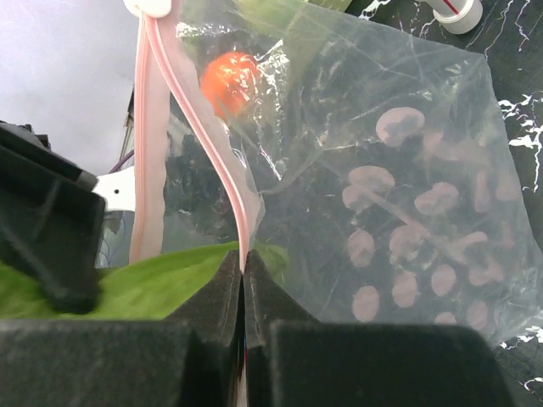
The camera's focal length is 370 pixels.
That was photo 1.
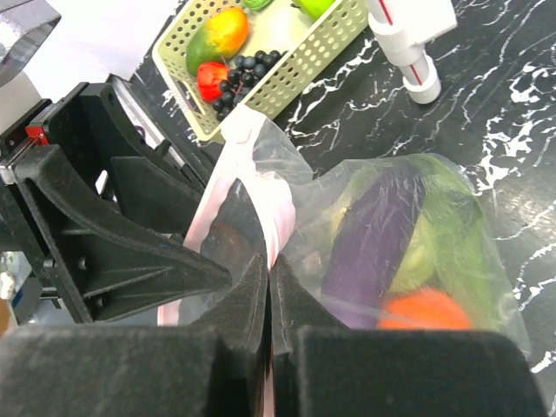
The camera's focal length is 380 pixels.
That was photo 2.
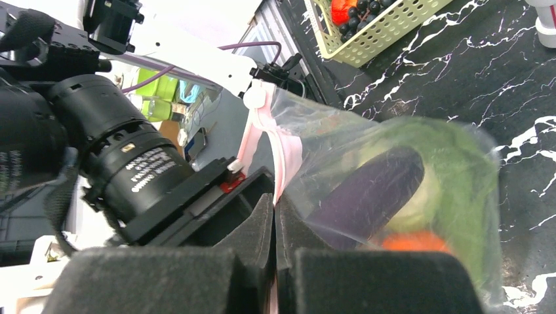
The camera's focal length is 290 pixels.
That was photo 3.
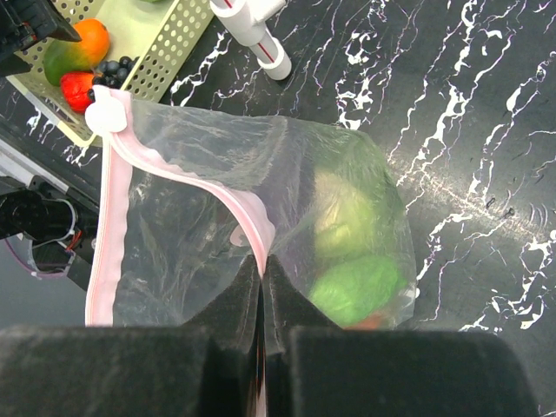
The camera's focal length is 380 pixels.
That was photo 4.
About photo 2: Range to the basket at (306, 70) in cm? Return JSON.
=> {"estimate_cm": 49.4}
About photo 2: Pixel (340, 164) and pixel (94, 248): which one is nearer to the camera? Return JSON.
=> {"estimate": "pixel (94, 248)"}
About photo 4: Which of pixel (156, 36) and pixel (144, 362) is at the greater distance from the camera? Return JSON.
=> {"estimate": "pixel (156, 36)"}
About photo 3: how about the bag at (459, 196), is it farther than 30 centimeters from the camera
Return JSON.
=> {"estimate": true}
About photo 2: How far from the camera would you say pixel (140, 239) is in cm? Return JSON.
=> {"estimate_cm": 18.3}
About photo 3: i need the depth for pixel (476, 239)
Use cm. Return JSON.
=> {"estimate_cm": 35.8}
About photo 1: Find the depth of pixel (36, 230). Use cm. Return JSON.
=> {"estimate_cm": 14.2}
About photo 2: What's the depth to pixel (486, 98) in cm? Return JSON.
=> {"estimate_cm": 40.9}
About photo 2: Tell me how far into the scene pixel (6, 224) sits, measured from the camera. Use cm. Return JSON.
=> {"estimate_cm": 18.1}
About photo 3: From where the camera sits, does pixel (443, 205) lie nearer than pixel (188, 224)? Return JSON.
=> {"estimate": false}
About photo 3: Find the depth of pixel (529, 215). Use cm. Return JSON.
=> {"estimate_cm": 31.9}
